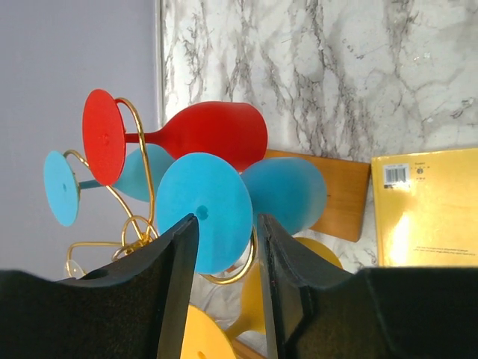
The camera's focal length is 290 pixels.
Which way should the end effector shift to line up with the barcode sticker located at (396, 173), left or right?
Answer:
right
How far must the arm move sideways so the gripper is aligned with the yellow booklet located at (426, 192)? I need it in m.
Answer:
right by 0.251 m
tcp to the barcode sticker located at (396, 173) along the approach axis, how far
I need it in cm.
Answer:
~18.4 cm
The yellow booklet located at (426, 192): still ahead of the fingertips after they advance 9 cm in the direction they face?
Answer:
yes
